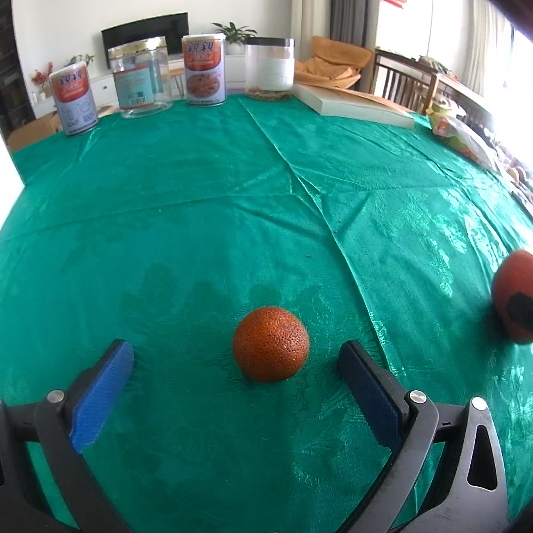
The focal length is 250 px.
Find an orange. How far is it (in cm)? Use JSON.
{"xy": [269, 341], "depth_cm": 8.8}
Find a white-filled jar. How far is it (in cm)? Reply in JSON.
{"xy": [269, 56], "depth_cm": 28.5}
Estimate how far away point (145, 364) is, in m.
0.109
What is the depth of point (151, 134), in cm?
26.3
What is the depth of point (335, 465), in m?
0.078
